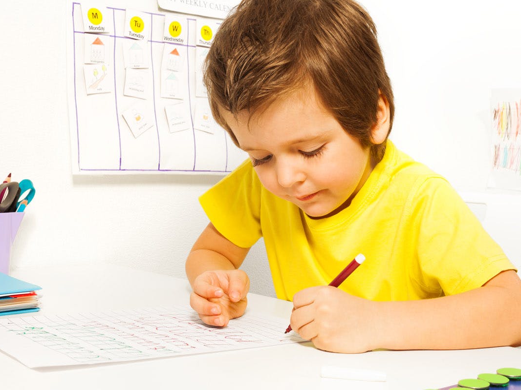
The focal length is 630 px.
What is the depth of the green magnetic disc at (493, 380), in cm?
50.5
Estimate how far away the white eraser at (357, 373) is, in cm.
53.4
